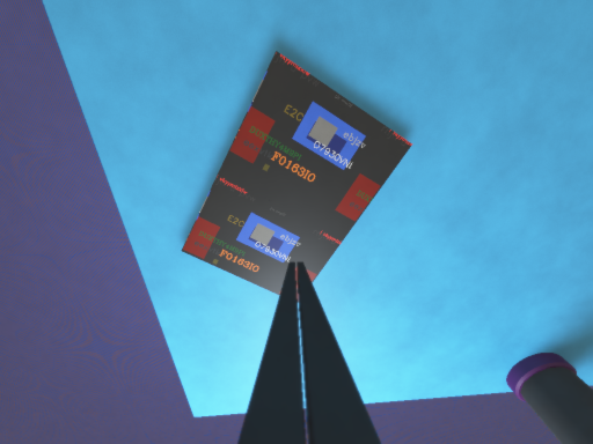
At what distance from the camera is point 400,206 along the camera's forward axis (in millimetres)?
288

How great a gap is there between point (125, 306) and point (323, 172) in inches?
63.59

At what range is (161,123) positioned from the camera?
24.8 centimetres

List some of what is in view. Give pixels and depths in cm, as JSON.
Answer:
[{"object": "book", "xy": [292, 179], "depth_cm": 26.2}]

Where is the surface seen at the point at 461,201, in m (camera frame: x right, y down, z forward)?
(0.187, -0.023, 0.288)

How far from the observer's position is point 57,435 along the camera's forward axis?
6.041 ft

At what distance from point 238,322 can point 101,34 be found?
33.5 cm

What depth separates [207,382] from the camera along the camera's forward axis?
387 mm

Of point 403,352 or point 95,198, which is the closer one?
point 403,352

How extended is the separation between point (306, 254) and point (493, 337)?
1.023 ft

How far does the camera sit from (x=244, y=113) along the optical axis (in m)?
0.25

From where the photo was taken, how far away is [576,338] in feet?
1.23

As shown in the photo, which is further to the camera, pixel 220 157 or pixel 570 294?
pixel 570 294

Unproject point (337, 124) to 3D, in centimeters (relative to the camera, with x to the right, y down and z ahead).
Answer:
(3.9, -9.3, 24.3)

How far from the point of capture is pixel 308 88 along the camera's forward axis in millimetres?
231

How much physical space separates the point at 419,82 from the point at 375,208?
129 millimetres

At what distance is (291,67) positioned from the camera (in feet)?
0.74
